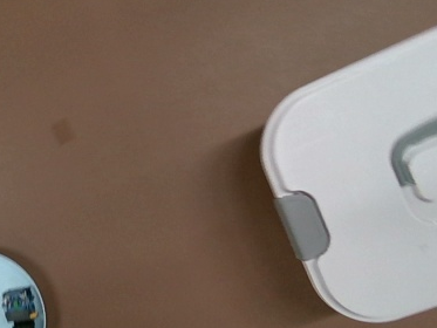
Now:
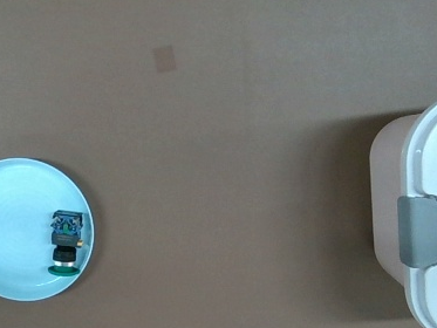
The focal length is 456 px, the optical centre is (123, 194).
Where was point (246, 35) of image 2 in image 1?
[126, 91]
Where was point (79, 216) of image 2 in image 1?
[26, 290]
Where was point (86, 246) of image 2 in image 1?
[41, 316]
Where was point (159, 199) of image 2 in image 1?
[95, 255]
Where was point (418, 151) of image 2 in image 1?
[273, 156]
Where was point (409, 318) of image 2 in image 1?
hidden
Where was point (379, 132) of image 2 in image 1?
hidden
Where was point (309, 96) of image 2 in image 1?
[198, 127]
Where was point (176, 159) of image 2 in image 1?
[98, 215]
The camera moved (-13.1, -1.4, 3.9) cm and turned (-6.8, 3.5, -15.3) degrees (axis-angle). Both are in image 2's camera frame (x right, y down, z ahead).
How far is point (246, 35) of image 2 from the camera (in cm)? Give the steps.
Match in image 1: (126, 91)
Lens distortion: small
With the camera's turn undone = (126, 91) rotated by (6.8, -3.5, 15.3) degrees = (133, 34)
Disparity in x = 133 - 246 = -113 px
Pixels from centre = 133 - 123 = 10 px
Depth = (focal length · move right - pixels from centre · move ahead) / disparity = (456 · (-13.1) - 10 · 3.9) / (-113) = (-5973.6 - 39) / (-113) = -6012.6 / (-113) = 53.2 cm
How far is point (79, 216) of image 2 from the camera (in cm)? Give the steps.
Match in image 1: (26, 290)
Lens distortion: small
With the camera's turn undone = (26, 290) rotated by (6.8, -3.5, 15.3) degrees = (-17, 204)
Disparity in x = -17 - 79 = -96 px
Pixels from centre = -17 - 123 = -140 px
Depth = (focal length · move right - pixels from centre · move ahead) / disparity = (456 · (-13.1) - (-140) · 3.9) / (-96) = (-5973.6 - (-546)) / (-96) = -5427.6 / (-96) = 56.5 cm
